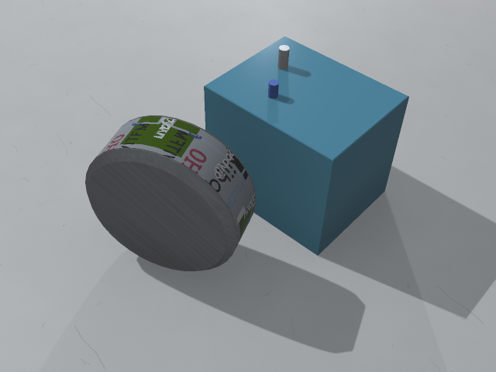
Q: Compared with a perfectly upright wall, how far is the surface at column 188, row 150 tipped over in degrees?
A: roughly 72°
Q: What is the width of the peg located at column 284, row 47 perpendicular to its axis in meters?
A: roughly 0.006 metres
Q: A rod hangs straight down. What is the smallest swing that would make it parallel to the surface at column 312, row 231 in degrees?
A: roughly 0°
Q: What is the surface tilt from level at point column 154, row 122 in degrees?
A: roughly 14°
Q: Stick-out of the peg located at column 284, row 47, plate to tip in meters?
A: roughly 0.013 metres
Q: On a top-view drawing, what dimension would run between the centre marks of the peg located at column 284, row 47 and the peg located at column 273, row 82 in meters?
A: roughly 0.028 metres
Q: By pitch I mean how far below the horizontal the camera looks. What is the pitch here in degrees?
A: roughly 46°
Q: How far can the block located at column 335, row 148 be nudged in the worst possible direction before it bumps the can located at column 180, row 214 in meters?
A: roughly 0.021 metres
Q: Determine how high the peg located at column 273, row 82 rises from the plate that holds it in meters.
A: roughly 0.009 metres
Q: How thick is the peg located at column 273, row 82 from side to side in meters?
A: roughly 0.005 metres
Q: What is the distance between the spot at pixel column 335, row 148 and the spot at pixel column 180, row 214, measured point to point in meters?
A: roughly 0.082 metres
